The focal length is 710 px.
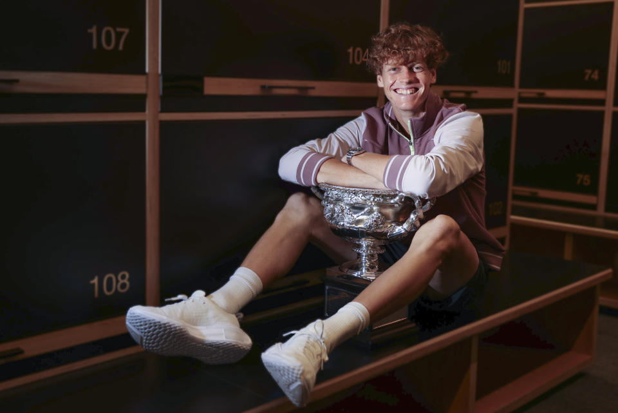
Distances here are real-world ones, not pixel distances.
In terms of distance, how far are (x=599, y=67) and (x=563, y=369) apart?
1786 mm

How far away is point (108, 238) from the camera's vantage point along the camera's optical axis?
1.72 meters

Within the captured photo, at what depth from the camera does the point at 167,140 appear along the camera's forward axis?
1804mm

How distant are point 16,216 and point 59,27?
422 millimetres

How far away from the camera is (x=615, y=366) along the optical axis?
101 inches

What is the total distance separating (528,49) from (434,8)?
1.51 metres

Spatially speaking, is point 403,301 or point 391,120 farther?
point 391,120

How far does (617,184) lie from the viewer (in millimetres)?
3510

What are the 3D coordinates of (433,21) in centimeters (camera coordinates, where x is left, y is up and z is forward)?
(-44, 65, 247)

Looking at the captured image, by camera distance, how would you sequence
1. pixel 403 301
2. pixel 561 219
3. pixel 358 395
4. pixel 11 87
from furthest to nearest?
pixel 561 219 > pixel 358 395 > pixel 403 301 > pixel 11 87

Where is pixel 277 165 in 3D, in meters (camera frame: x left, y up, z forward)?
(0.09, 0.12, 2.12)

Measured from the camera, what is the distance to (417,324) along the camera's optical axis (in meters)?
1.95

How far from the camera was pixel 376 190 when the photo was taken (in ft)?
5.96

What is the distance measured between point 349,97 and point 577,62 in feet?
6.00

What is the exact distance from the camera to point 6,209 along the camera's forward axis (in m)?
1.53

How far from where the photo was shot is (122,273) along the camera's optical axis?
5.82 feet

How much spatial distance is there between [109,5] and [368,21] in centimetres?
93

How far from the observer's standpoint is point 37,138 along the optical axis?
5.08 feet

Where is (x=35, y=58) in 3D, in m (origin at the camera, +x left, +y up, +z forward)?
(0.58, 0.31, 1.50)

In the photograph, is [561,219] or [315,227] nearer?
[315,227]

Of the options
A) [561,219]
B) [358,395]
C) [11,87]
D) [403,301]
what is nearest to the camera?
[11,87]

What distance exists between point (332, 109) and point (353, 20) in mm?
284

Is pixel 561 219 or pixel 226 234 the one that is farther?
pixel 561 219
